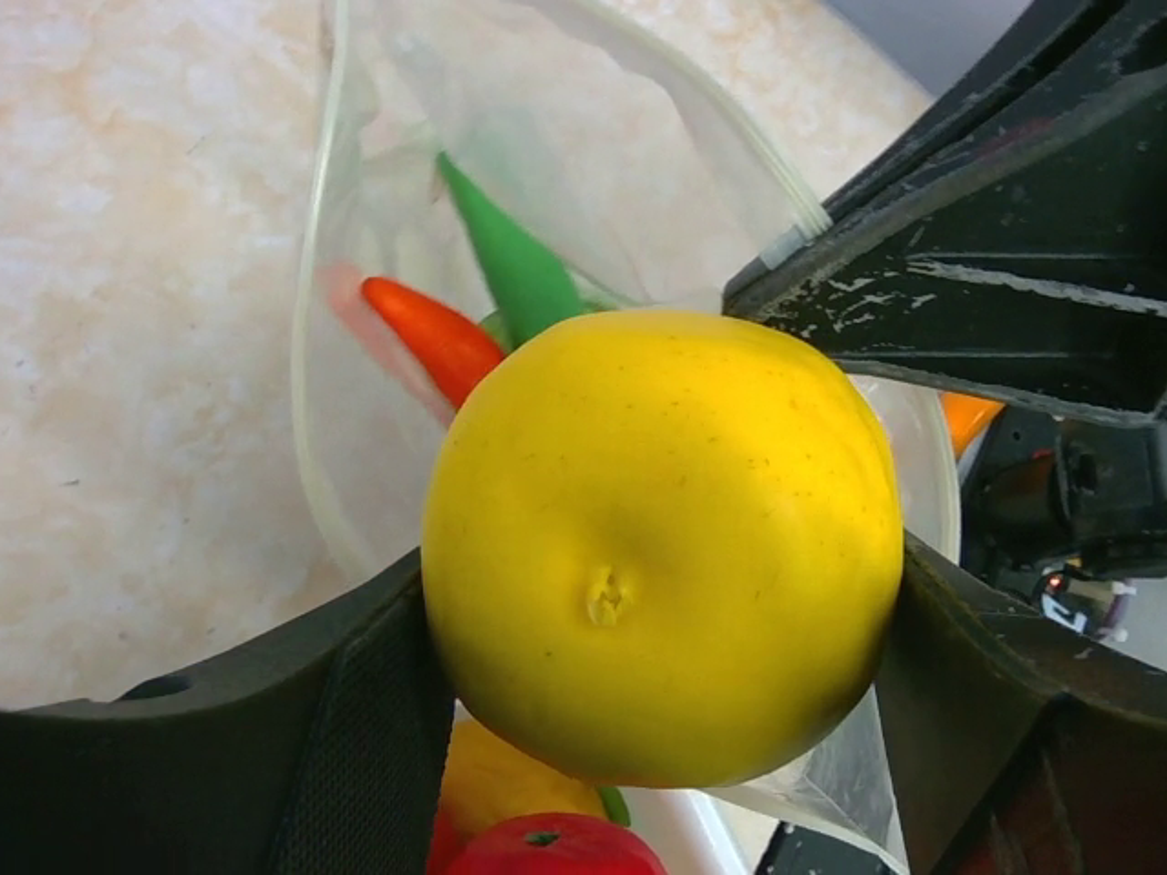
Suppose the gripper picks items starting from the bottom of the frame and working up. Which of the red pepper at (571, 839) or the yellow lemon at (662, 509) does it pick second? The yellow lemon
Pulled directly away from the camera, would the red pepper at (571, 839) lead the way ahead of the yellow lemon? Yes
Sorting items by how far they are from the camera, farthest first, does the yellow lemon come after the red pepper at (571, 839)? Yes
